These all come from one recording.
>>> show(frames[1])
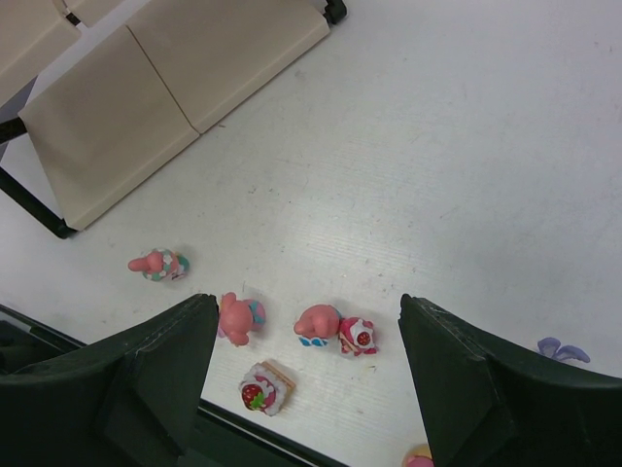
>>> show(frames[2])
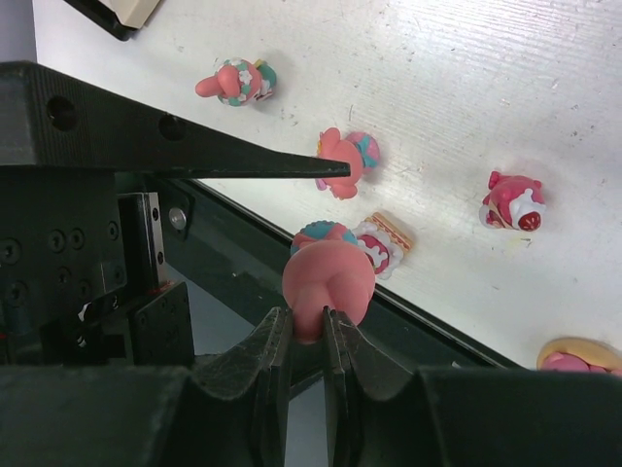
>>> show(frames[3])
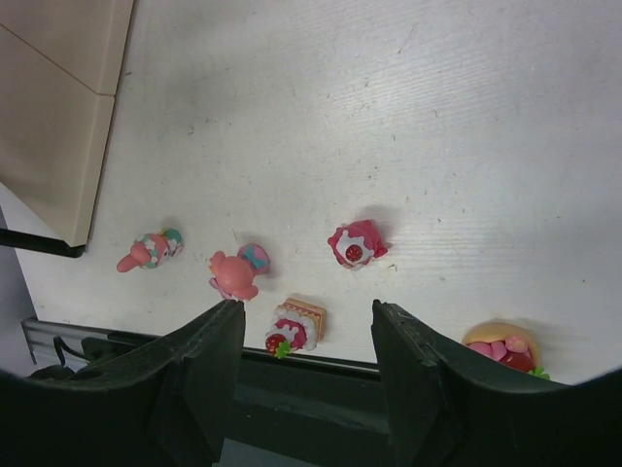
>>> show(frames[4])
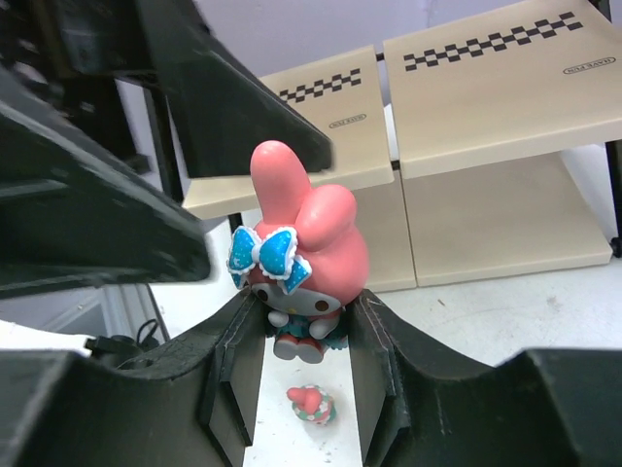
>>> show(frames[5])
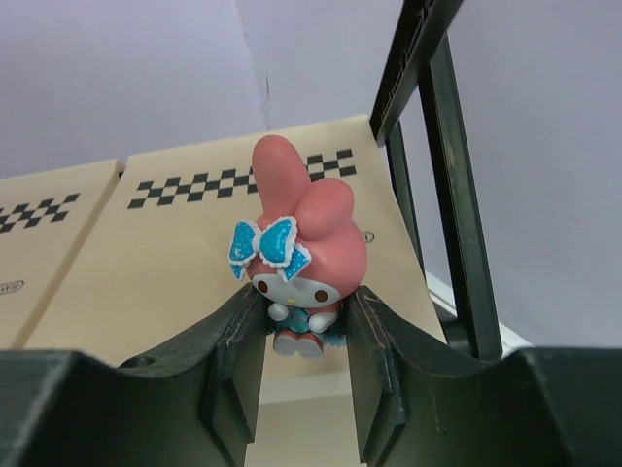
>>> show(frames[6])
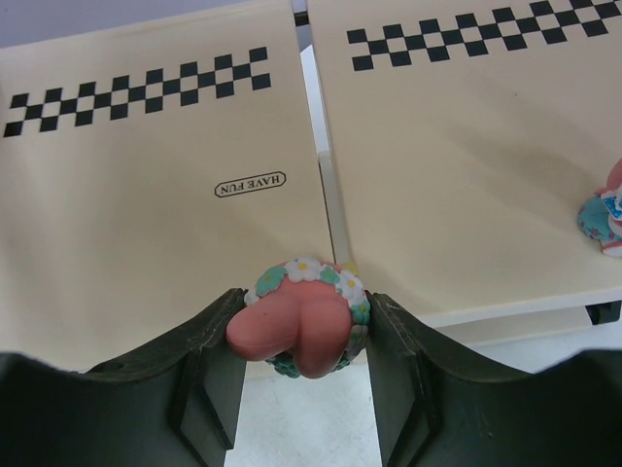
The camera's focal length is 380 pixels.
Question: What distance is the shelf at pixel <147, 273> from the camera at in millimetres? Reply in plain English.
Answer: The z-distance from the camera to the shelf at pixel <147, 273> is 201 millimeters.

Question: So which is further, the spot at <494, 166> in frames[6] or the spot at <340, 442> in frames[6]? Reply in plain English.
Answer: Of the spot at <494, 166> in frames[6] and the spot at <340, 442> in frames[6], the more remote from the camera is the spot at <340, 442> in frames[6].

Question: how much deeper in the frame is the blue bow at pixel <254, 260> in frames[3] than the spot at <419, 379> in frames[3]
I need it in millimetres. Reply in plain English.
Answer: The blue bow at pixel <254, 260> in frames[3] is more remote from the camera than the spot at <419, 379> in frames[3] by 329 millimeters.

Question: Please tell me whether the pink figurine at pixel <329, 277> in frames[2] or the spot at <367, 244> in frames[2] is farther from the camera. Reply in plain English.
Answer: Of the two, the pink figurine at pixel <329, 277> in frames[2] and the spot at <367, 244> in frames[2], the farther is the spot at <367, 244> in frames[2].

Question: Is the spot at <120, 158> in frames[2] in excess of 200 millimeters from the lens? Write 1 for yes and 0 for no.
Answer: 0

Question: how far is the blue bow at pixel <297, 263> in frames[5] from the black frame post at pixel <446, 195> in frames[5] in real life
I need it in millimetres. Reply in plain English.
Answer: From the black frame post at pixel <446, 195> in frames[5] to the blue bow at pixel <297, 263> in frames[5] it is 105 millimeters.

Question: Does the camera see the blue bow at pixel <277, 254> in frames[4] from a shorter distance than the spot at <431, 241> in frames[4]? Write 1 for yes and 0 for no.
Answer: 1

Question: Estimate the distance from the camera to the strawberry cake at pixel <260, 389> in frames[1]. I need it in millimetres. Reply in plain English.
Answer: From where the picture was taken, the strawberry cake at pixel <260, 389> in frames[1] is about 387 millimeters away.

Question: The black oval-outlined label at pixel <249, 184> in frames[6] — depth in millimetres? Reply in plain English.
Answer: The photo places the black oval-outlined label at pixel <249, 184> in frames[6] at a depth of 217 millimeters.

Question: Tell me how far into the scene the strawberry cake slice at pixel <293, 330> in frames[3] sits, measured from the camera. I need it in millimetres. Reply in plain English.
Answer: Looking through the camera, the strawberry cake slice at pixel <293, 330> in frames[3] is about 373 millimeters away.

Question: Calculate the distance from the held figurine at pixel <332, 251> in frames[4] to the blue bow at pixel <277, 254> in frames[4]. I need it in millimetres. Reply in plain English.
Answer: In the real scene, the held figurine at pixel <332, 251> in frames[4] and the blue bow at pixel <277, 254> in frames[4] are separated by 19 millimeters, point to point.

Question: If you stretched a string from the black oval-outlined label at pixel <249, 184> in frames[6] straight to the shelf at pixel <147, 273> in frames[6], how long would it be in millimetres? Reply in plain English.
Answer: The segment joining the black oval-outlined label at pixel <249, 184> in frames[6] and the shelf at pixel <147, 273> in frames[6] has a length of 73 millimeters.

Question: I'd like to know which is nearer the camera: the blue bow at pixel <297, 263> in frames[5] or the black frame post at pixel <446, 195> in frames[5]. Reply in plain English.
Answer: Of the blue bow at pixel <297, 263> in frames[5] and the black frame post at pixel <446, 195> in frames[5], the lower depth value goes to the blue bow.

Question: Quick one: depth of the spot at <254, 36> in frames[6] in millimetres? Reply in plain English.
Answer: The spot at <254, 36> in frames[6] has a depth from the camera of 262 millimeters.

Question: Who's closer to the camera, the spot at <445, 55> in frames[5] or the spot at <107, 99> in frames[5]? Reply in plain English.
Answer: The spot at <445, 55> in frames[5] and the spot at <107, 99> in frames[5] differ in depth, and the closer of them is the spot at <445, 55> in frames[5].

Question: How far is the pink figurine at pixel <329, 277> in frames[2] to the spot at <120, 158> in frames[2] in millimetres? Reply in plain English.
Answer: The distance separating the pink figurine at pixel <329, 277> in frames[2] and the spot at <120, 158> in frames[2] is roughly 93 millimeters.

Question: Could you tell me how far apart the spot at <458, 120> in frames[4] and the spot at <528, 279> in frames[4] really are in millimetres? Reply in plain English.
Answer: A string stretched from the spot at <458, 120> in frames[4] to the spot at <528, 279> in frames[4] would measure 243 millimeters.

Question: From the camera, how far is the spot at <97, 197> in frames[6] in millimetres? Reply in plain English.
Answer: As far as I can tell, the spot at <97, 197> in frames[6] is 226 millimeters from the camera.

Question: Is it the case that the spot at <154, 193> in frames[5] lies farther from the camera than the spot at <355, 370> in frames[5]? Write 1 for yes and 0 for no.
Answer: 1

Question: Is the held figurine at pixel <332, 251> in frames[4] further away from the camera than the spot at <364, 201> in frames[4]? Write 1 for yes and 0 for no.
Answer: 0

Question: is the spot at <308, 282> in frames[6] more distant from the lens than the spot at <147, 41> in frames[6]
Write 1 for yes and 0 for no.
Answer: 0

